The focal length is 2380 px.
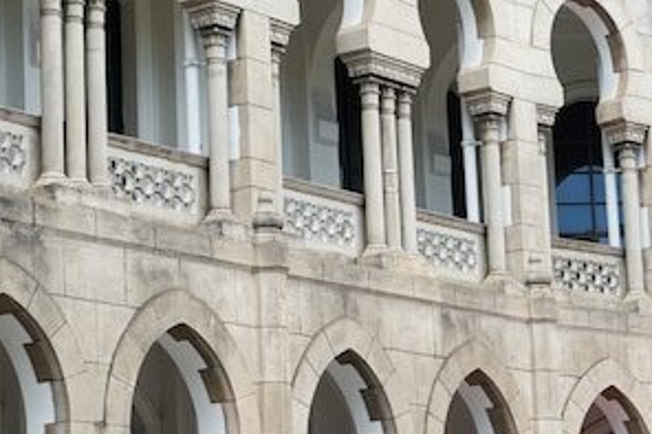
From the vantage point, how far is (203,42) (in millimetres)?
22257

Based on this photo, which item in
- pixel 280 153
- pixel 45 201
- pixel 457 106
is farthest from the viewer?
pixel 457 106

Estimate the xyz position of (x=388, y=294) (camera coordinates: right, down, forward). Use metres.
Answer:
(0.62, 0.76, 23.44)

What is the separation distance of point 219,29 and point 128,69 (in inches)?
130

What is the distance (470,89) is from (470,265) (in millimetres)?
1942

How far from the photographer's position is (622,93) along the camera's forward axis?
27245 mm

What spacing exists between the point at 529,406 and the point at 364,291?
9.62ft

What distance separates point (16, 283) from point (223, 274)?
274 cm

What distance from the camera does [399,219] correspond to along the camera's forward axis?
23944 mm

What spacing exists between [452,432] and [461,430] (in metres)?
0.11

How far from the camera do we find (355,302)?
23.0 metres

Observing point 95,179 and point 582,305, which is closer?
point 95,179

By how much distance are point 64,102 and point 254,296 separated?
264 cm

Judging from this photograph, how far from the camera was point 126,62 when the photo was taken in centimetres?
2529

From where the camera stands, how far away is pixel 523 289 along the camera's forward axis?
25339mm

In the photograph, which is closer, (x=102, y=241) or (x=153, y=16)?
(x=102, y=241)

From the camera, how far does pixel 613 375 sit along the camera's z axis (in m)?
26.1

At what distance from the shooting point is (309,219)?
75.6ft

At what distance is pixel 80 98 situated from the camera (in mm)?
20630

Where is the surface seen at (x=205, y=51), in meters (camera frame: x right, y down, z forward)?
(-1.12, -1.54, 22.24)

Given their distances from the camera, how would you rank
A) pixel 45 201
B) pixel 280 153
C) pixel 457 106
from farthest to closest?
pixel 457 106 > pixel 280 153 > pixel 45 201

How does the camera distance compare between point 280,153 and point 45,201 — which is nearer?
point 45,201

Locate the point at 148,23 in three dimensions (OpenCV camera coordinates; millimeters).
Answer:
(-1881, -2059, 25418)
